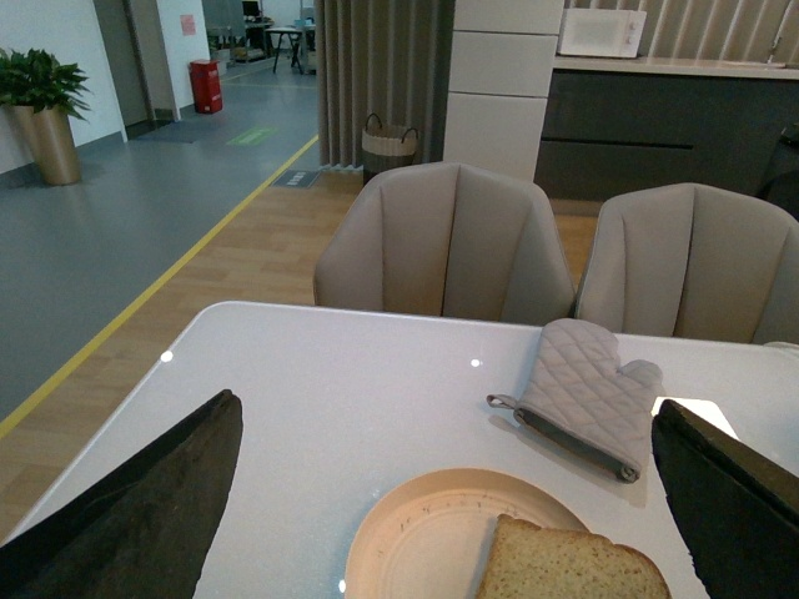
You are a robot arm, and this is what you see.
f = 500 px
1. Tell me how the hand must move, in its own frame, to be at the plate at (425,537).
Right: 0.016 metres, down: 0.341 metres, forward: 0.210 metres
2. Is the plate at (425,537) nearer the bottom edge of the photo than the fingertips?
Yes
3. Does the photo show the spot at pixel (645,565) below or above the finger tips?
Below
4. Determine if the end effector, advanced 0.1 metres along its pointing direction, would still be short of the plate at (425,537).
Yes
